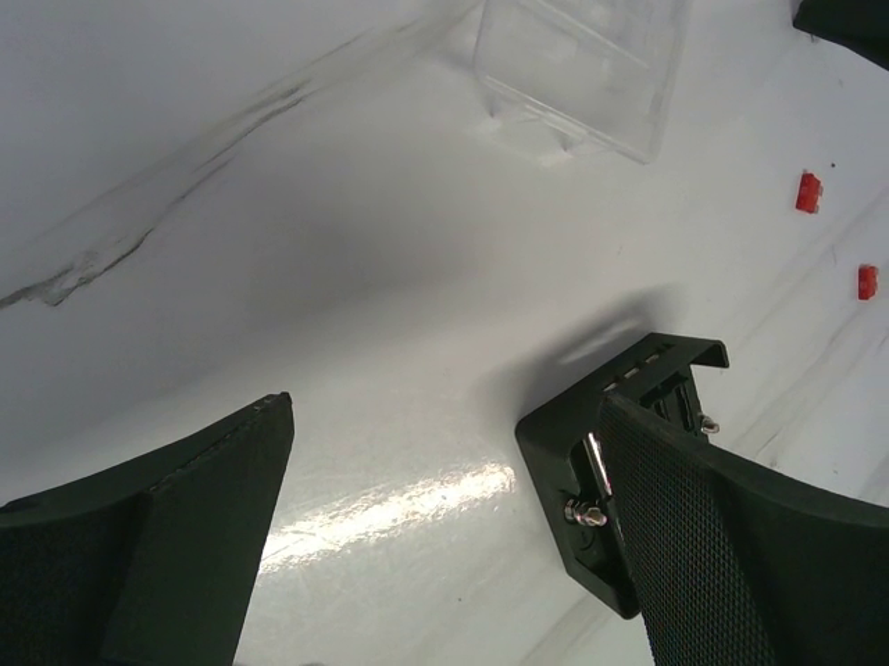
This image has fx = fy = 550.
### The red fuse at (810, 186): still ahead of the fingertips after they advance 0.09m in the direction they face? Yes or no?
Yes

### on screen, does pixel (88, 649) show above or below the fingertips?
Below

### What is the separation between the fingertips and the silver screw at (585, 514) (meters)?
0.103m

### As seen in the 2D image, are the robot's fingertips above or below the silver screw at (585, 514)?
Above

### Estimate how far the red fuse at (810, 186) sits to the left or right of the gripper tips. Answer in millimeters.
199mm right

